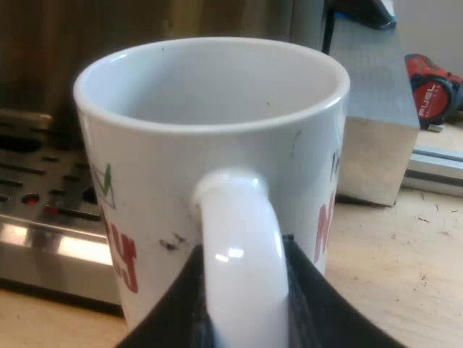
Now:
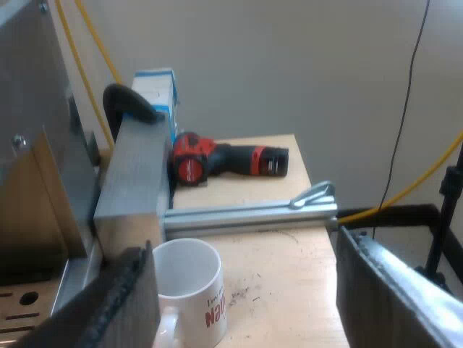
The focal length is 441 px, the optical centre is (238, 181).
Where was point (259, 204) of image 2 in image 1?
out of view
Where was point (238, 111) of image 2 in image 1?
hidden
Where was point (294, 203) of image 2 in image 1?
out of view
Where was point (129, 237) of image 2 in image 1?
[357, 159]
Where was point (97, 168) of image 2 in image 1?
hidden
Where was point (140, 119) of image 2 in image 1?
[361, 23]
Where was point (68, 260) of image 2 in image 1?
hidden
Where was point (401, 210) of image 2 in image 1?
out of view
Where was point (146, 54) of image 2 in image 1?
out of view
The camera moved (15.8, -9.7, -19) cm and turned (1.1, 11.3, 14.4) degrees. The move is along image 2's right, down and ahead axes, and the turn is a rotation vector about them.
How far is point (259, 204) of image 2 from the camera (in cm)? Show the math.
Same point in image 1: out of view, so can't triangulate
Depth ≈ 63.1 cm
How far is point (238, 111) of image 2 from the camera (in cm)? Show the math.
Same point in image 1: hidden, so can't triangulate
Depth ≈ 137.5 cm
